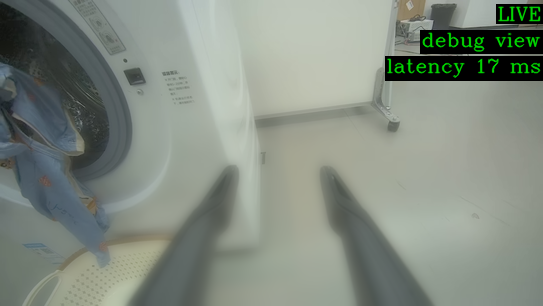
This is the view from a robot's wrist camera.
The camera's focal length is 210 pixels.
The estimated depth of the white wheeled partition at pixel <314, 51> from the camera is 81.6 cm.
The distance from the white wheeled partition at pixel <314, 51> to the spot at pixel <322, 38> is 5.1 cm.
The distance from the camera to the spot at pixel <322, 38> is 79.2 cm.
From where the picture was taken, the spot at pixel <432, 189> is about 62.2 cm away.
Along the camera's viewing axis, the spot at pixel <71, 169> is 36.0 cm out.
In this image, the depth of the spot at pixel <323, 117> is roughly 105.1 cm.
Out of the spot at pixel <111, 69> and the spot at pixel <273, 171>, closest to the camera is the spot at pixel <111, 69>.
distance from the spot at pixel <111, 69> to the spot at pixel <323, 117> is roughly 92.0 cm
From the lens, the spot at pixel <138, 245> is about 45.5 cm away.
